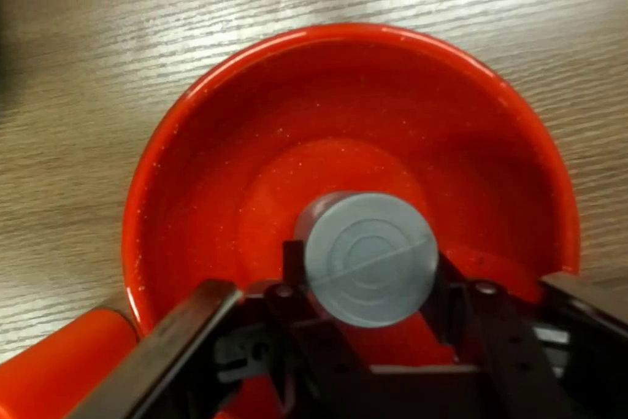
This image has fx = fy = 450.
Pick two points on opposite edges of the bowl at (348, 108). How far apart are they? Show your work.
Actual size ≈ 14.6 cm
Opposite edges: (130, 187), (558, 153)
Size in the image = √((558 - 130)² + (187 - 153)²) = 429 px
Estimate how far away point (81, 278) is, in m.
0.23
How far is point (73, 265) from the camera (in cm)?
22.9
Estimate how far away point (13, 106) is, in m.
0.22
